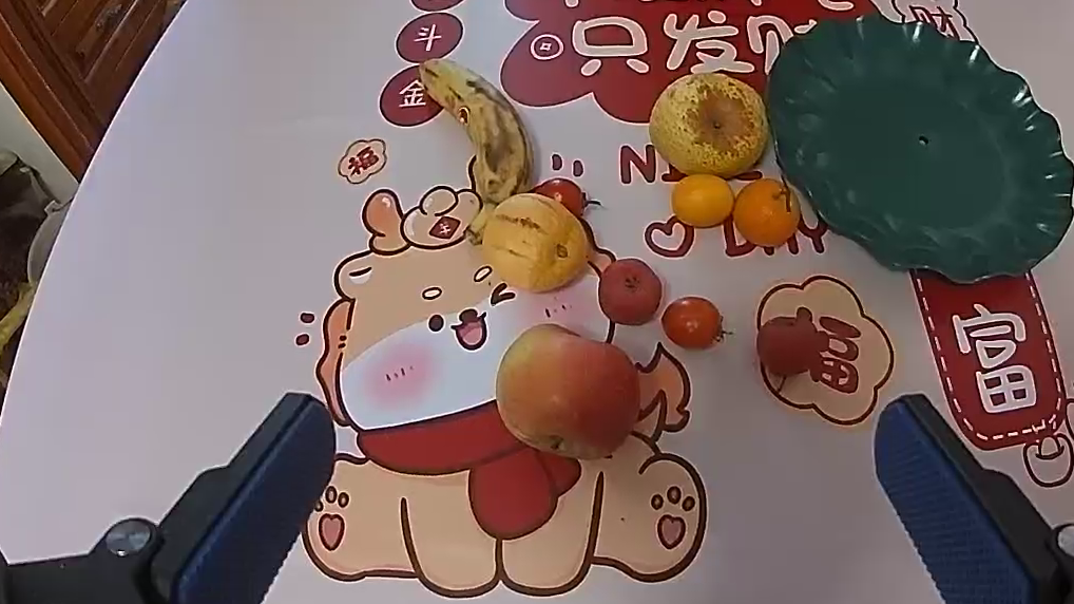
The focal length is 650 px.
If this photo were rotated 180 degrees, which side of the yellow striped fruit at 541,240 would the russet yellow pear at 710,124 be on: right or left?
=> left
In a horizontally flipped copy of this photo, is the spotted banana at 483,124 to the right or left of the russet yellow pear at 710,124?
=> right
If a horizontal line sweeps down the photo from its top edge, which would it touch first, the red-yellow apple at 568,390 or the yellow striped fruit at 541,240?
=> the yellow striped fruit
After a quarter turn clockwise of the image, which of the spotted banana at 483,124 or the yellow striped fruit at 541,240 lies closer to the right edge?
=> the spotted banana
